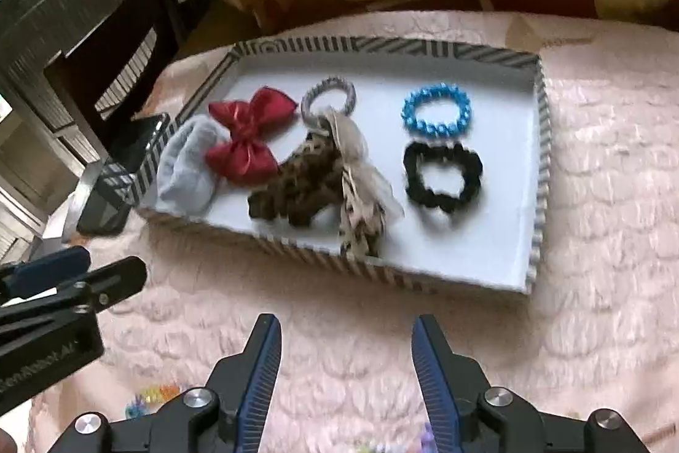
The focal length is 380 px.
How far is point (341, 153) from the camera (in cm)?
27.0
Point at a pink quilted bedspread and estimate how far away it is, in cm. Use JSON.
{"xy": [631, 282], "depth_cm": 20.0}
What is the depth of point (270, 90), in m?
0.342
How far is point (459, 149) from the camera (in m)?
0.270
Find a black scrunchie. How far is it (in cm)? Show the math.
Position in the image: (458, 155)
Edges: (406, 176), (481, 180)
Span in the image = sqrt((481 - 406)^2 + (180 - 176)^2) = 75 px
Physical span ≈ 5.3 cm
Distance = focal length * physical span / span in the image = 380 * 5.3 / 75 = 26.9 cm
